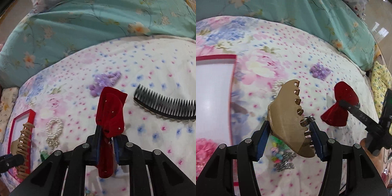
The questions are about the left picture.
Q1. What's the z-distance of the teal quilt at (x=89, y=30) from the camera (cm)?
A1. Maybe 31.9 centimeters.

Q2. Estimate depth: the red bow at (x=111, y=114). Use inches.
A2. Depth: 4.3 inches.

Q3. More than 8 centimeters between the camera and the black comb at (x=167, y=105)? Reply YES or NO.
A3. YES.

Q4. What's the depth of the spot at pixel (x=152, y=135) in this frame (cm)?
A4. About 11.9 centimeters from the camera.

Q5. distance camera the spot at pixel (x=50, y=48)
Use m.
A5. 0.359 meters.

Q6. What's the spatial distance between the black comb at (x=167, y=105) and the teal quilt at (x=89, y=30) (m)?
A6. Close to 0.392 meters.

